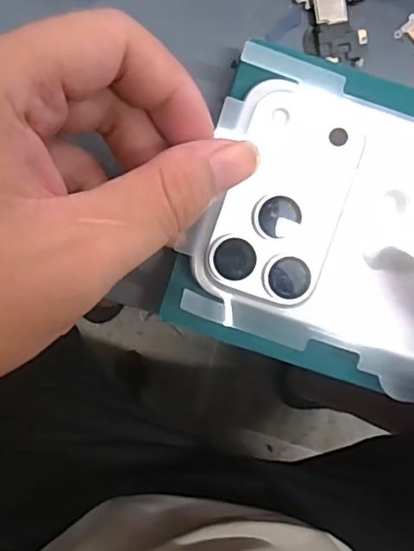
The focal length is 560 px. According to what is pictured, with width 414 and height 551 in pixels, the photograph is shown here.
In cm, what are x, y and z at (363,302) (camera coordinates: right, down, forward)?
(5.4, 0.9, 20.3)

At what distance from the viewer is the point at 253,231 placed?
0.626ft

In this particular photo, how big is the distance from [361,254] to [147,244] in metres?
0.082

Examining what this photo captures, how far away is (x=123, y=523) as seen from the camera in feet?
1.271

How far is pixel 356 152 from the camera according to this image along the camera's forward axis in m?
0.193

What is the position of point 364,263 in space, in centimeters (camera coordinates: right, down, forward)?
(5.4, -0.5, 20.1)

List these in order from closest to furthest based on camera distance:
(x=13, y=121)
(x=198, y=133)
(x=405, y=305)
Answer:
(x=13, y=121), (x=198, y=133), (x=405, y=305)

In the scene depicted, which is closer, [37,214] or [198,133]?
[37,214]

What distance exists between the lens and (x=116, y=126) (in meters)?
0.182

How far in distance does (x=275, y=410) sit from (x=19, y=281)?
2.897 ft

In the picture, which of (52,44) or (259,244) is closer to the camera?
(52,44)

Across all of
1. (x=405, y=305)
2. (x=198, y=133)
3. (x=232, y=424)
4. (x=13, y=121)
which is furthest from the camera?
(x=232, y=424)

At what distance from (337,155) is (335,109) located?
1.6 centimetres

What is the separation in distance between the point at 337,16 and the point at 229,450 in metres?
0.857

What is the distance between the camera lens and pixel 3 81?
0.132m

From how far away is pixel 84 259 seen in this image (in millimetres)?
144

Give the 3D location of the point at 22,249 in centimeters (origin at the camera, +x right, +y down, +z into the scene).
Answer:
(-4.6, -0.7, 13.8)

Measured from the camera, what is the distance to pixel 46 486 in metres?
0.425

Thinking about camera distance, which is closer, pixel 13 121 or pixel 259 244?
pixel 13 121

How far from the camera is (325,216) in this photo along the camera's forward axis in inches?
7.59

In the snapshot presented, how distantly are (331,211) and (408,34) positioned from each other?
3.25 inches

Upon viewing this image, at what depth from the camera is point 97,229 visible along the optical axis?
14.6 centimetres

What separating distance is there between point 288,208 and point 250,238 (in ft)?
0.053
